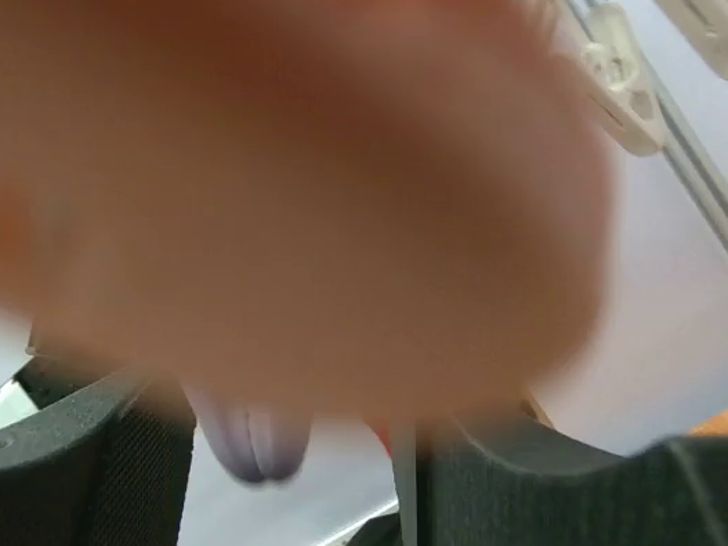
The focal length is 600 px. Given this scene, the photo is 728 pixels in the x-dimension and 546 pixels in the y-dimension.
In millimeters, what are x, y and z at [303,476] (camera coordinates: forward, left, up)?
(818, 85, -278)

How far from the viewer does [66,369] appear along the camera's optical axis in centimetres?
44.0

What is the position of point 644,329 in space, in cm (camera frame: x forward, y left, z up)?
(76.1, -34.4, -6.9)

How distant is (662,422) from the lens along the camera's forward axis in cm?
77.4

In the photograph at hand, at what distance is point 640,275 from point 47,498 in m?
0.785

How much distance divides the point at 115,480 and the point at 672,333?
79.6 cm

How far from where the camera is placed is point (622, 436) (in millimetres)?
775

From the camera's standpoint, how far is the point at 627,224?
744 millimetres

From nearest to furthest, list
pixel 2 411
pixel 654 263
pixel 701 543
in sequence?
1. pixel 701 543
2. pixel 2 411
3. pixel 654 263

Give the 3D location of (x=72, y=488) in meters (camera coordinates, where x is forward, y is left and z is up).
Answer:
(0.066, 0.033, -0.025)

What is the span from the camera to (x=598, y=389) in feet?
2.542

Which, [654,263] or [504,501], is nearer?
[504,501]

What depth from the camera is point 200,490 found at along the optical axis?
82.8cm

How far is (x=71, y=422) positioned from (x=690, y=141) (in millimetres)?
771

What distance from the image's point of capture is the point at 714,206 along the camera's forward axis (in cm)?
72.1

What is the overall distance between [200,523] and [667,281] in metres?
0.698

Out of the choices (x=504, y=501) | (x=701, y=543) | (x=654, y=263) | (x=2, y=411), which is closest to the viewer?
(x=701, y=543)

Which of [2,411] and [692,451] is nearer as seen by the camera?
[692,451]

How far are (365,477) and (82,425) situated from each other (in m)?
0.776

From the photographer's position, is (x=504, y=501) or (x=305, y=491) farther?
(x=305, y=491)

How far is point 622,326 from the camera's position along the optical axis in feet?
2.501

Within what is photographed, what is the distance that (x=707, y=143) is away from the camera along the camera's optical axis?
2.287 feet

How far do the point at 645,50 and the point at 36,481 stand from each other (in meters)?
0.787
